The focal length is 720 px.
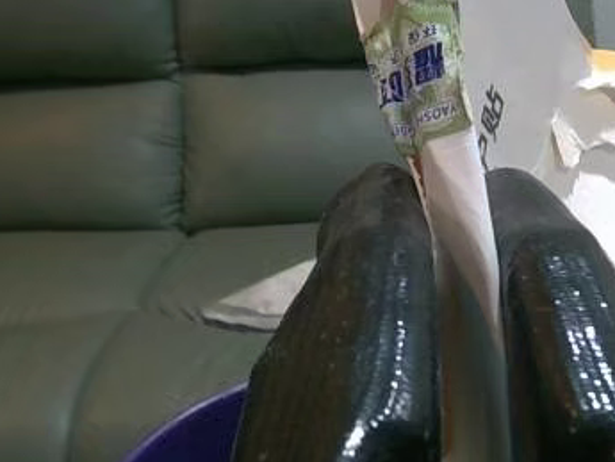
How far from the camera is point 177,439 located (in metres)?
0.50

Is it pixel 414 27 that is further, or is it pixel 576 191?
pixel 576 191

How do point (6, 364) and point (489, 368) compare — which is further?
point (6, 364)

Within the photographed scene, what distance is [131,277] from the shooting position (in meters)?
0.98

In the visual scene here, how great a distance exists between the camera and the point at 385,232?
70 mm

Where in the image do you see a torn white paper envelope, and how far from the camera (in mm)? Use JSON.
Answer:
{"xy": [519, 147], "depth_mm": 141}

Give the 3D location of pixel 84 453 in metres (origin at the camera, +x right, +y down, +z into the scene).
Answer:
(-0.226, 0.226, 0.803)

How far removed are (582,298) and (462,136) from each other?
23 millimetres

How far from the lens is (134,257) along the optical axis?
1.03 metres

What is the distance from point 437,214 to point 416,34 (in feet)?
0.07

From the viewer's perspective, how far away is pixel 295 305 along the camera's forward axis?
0.226ft

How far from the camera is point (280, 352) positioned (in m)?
0.07

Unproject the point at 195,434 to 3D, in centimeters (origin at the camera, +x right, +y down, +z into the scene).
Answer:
(-7.2, 13.3, 50.5)

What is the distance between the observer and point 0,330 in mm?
917

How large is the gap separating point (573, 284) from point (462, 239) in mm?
14

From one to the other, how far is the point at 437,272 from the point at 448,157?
0.041ft

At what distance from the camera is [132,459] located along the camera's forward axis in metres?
0.47

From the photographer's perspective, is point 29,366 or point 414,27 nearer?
point 414,27
